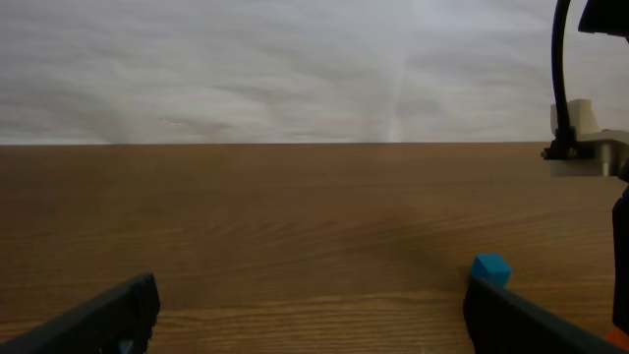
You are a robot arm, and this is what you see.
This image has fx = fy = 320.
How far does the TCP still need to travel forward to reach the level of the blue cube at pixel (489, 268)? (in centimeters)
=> 19.0 cm
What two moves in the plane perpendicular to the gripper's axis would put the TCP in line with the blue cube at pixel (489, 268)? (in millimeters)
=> 176 mm right, 155 mm down
